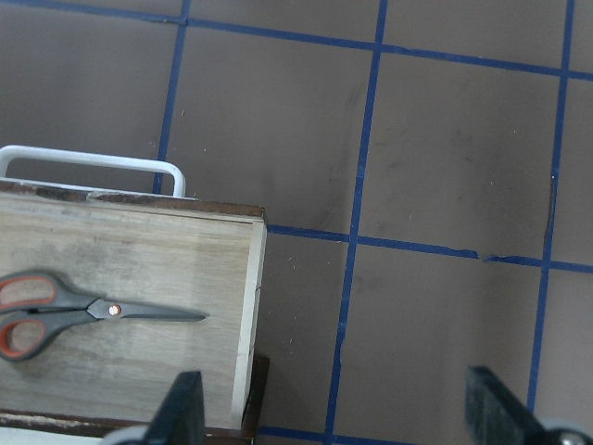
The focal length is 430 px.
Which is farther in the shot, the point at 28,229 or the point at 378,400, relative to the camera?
the point at 378,400

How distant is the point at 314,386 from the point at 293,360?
0.132ft

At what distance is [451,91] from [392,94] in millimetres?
74

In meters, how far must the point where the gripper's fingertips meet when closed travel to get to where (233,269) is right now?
0.25

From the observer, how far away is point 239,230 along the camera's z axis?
37.7 centimetres

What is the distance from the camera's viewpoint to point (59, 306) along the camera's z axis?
385 millimetres

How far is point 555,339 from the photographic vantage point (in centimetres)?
52.3

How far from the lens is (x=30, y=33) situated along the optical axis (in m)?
0.53

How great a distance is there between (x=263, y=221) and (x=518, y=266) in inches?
13.66

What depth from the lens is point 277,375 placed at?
516 millimetres

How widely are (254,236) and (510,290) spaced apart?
1.137ft

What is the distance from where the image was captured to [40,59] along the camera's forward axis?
20.67 inches

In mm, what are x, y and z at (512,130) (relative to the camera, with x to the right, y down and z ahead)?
(266, -116, 532)

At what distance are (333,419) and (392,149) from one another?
1.095 feet

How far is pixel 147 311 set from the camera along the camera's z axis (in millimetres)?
390

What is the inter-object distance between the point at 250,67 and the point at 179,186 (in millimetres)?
227

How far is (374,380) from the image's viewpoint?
20.39 inches

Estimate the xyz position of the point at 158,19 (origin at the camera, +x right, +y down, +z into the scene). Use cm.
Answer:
(-17.1, -25.1, 52.9)

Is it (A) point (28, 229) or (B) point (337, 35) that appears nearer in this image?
(A) point (28, 229)

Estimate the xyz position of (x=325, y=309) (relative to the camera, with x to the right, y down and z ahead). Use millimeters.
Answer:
(34, 103, 520)

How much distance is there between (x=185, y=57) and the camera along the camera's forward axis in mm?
528

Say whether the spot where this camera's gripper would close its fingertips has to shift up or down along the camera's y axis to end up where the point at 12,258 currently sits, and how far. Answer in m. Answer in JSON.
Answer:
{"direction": "up", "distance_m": 0.026}

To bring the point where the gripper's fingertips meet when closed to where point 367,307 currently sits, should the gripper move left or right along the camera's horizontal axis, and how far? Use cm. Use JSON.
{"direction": "right", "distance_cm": 7.2}

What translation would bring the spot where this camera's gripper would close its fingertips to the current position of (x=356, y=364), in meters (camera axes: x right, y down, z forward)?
(0.058, 0.112, 0.358)
